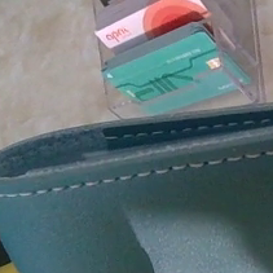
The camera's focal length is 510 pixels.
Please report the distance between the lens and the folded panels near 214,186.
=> As far as I can tell, the folded panels near 214,186 are 0.080 m from the camera.
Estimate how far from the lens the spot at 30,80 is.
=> From the lens, the spot at 30,80 is about 0.543 m away.
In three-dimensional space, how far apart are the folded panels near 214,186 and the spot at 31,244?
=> A straight line from the folded panels near 214,186 to the spot at 31,244 would be 0.037 m long.
